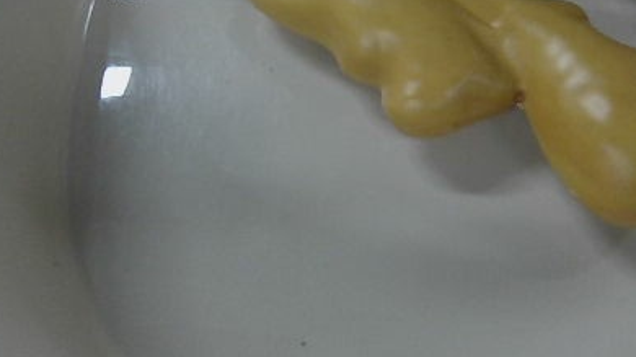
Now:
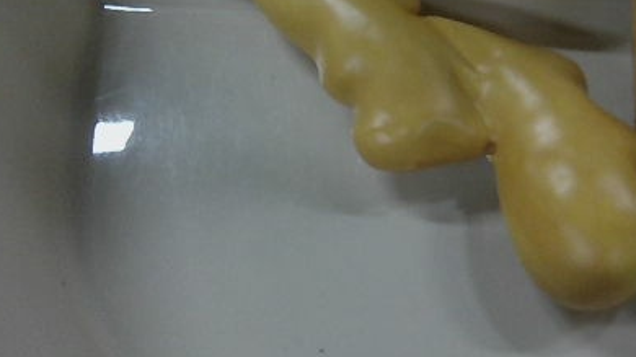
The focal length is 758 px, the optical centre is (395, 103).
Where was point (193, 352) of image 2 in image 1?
[192, 352]
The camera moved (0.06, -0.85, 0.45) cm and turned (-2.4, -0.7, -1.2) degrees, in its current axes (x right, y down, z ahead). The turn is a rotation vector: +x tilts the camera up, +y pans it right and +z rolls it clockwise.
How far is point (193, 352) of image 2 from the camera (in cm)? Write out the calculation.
Match in image 1: (192, 352)
Lens distortion: small
With the camera's turn undone = (192, 352) rotated by (2.4, 0.7, 1.2) degrees = (200, 312)
Disparity in y = 312 − 352 = -40 px
Pixels from centre = 312 − 103 = 209 px
Depth = (focal length × move down − pixels from centre × move ahead) / disparity = (758 × (-0.85) − 209 × 0.45) / (-40) = (-644.3 − 94.05) / (-40) = -738.35 / (-40) = 18.5 cm
